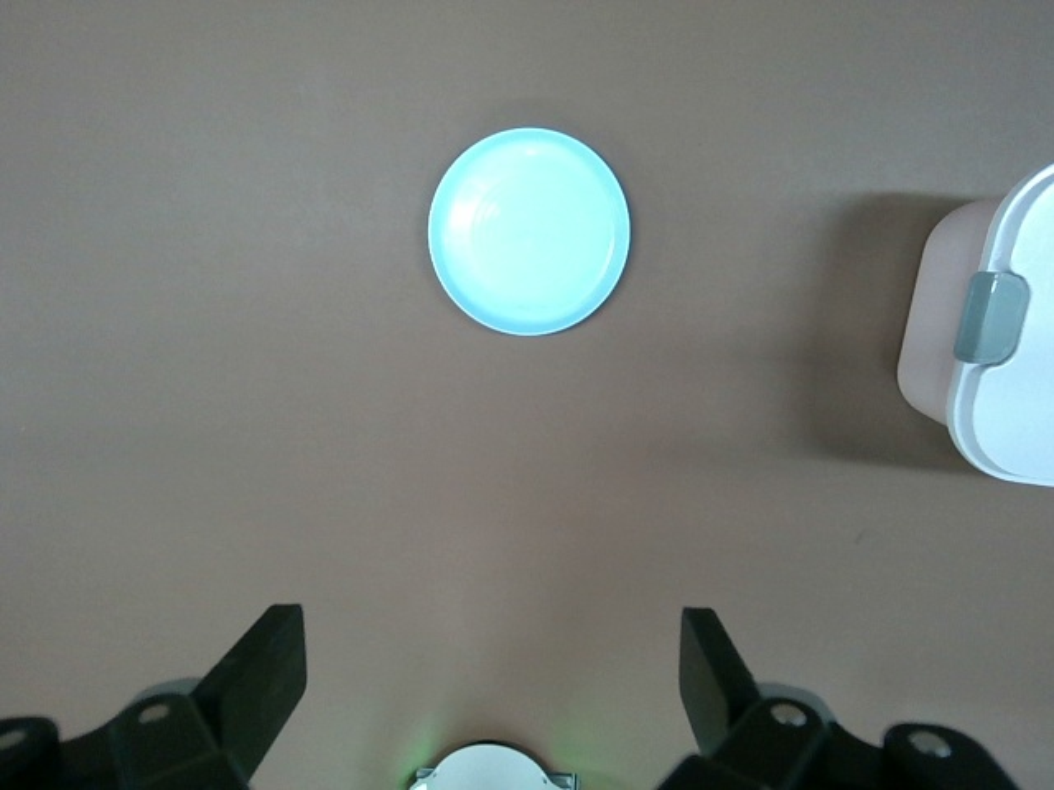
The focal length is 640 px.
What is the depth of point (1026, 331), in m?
0.45
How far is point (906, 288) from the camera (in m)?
0.60
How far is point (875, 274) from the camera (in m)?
0.60
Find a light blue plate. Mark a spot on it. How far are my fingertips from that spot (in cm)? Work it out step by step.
Where the fingertips would meet: pixel (492, 643), depth ~ 16.4 cm
Light blue plate: pixel (529, 221), depth ~ 59.6 cm
Forward = object depth - fingertip depth = 59.6 - 16.4 = 43.2 cm
Right of the fingertips ~ 0.8 cm
Down from the fingertips ~ -23.1 cm
Total distance = sqrt(forward**2 + right**2 + down**2) = sqrt(43.2**2 + 0.8**2 + (-23.1)**2) = 49.0 cm
